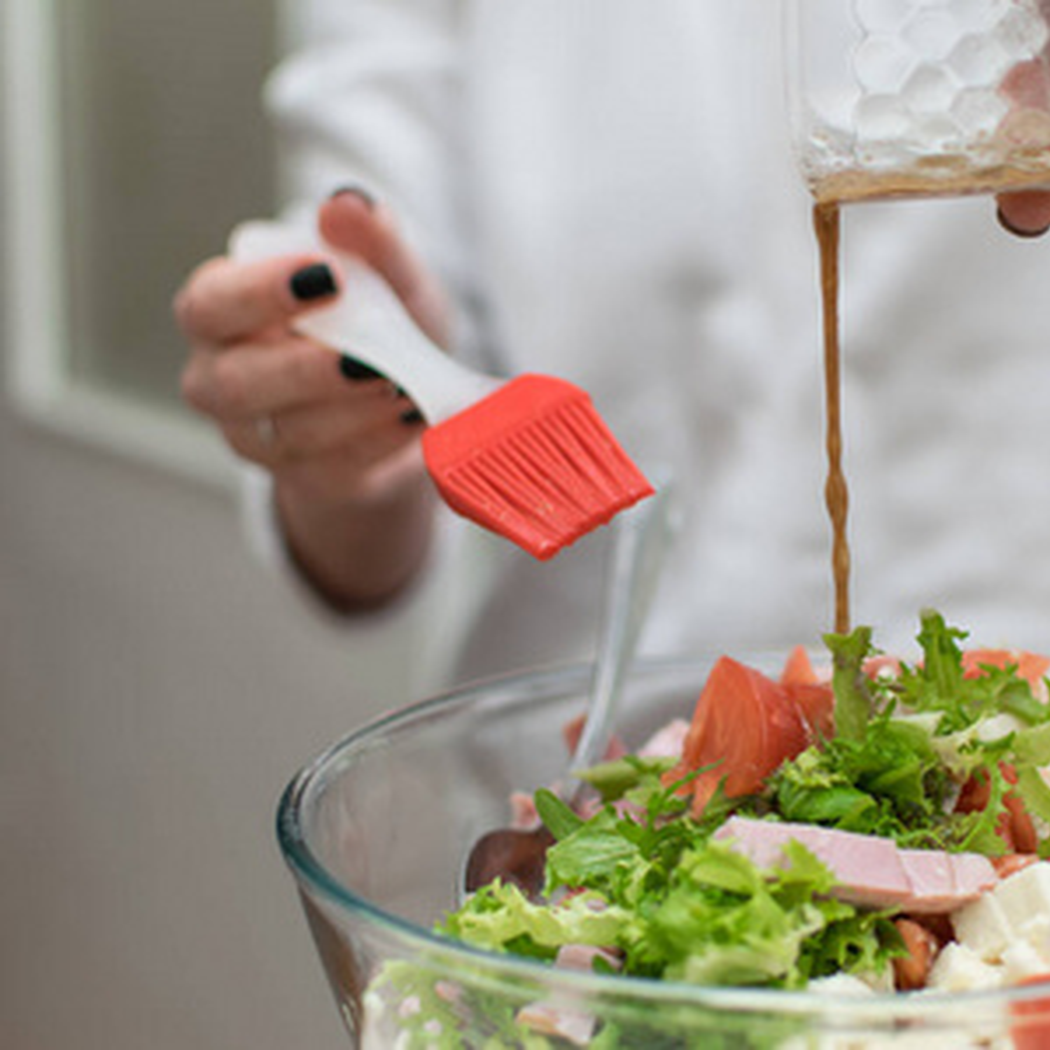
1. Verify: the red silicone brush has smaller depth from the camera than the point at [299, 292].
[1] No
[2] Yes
2
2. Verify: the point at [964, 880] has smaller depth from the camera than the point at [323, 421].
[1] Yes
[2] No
1
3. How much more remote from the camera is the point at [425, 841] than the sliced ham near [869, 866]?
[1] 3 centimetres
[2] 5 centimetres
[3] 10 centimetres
3
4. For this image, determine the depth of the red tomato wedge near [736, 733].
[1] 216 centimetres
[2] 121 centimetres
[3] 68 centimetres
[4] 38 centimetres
3
